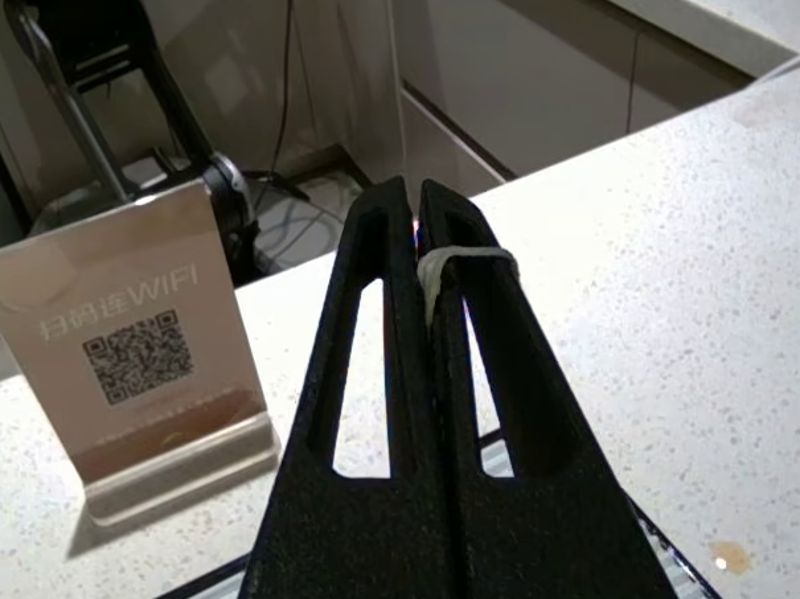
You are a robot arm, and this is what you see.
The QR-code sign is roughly 44 millimeters across.
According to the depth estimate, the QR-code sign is 405 millimeters from the camera.
